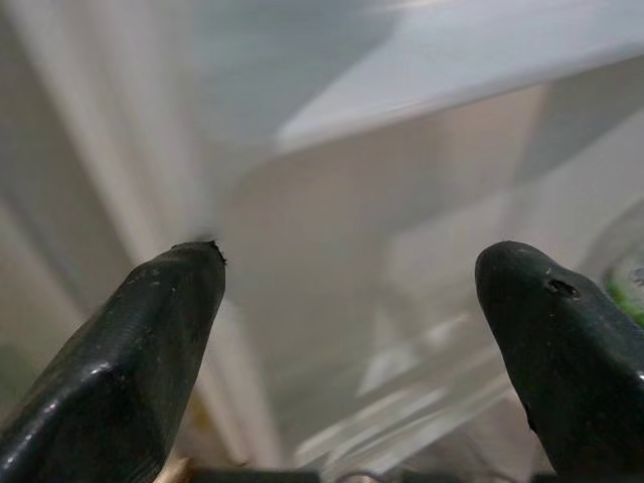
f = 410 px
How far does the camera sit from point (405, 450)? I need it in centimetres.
36.0 cm
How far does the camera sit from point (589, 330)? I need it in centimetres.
6.3 cm
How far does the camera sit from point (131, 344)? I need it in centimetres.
6.1 cm
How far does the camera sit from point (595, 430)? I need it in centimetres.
6.3 cm
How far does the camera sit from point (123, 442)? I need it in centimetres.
6.0 cm
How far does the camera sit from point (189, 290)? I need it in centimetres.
7.8 cm
